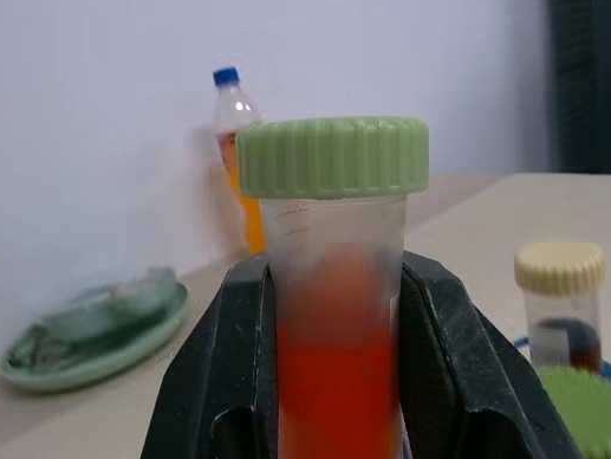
The spot at (488, 390) sits 5.9 cm from the camera.
The spot at (427, 269) sits 8.2 cm from the camera.
The red test tube near (337, 329) sits 7.8 cm from the camera.
